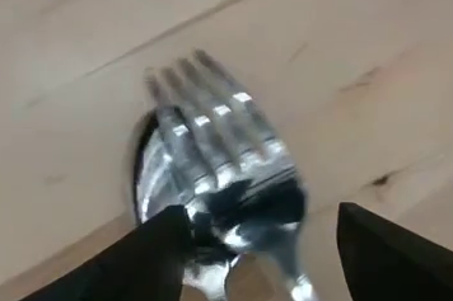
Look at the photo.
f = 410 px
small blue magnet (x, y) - not in the image
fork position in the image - (222, 135)
